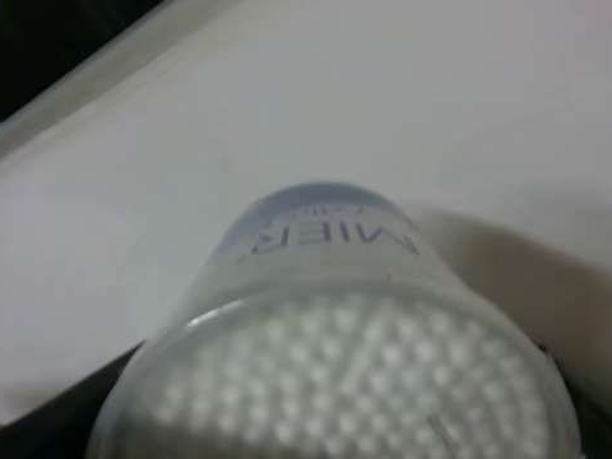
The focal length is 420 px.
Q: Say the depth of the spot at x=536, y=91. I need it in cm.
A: Depth: 17.0 cm.
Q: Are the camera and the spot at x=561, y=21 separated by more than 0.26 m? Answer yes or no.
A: No.
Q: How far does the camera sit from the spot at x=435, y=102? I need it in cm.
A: The camera is 18.4 cm from the spot at x=435, y=102.
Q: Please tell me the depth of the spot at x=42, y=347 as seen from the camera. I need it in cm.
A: The camera is 44.2 cm from the spot at x=42, y=347.
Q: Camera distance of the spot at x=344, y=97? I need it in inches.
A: I'd estimate 7.6 in.
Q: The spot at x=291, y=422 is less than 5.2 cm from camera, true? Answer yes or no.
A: No.
